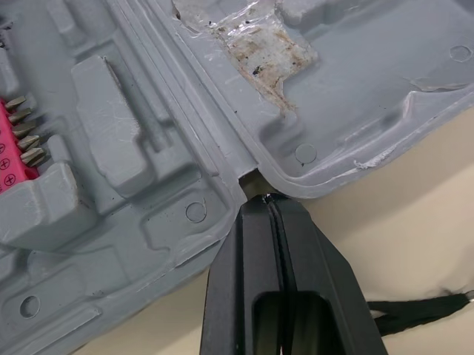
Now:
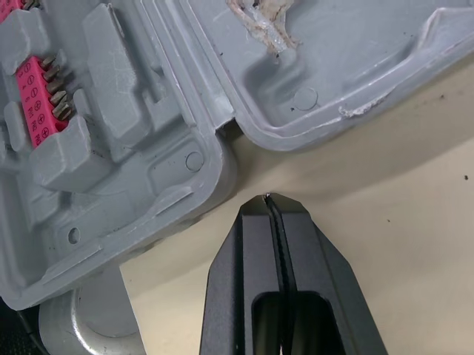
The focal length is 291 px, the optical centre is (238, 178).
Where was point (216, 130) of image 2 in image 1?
moved
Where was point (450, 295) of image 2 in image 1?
out of view
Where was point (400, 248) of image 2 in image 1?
out of view
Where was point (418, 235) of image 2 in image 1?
out of view
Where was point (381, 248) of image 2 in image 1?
out of view
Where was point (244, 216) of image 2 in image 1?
on the gripper
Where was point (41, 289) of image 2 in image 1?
out of view
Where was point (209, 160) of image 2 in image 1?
moved
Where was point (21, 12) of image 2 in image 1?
out of view
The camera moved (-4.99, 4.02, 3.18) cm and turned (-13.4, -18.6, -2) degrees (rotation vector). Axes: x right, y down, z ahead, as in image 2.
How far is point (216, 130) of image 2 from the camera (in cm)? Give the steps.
Same point in image 1: it moved, so can't triangulate
Estimated depth ~ 9.4 cm
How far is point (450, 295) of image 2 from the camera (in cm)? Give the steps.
Same point in image 1: out of view, so can't triangulate
Estimated depth ~ 8.9 cm
